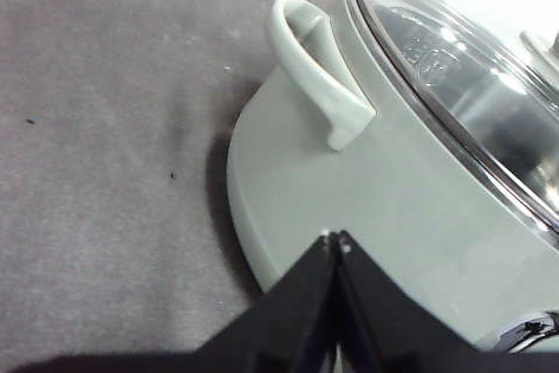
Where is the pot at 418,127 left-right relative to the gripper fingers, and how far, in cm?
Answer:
3 cm to the right
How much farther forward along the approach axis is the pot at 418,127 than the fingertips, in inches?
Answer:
~3 in
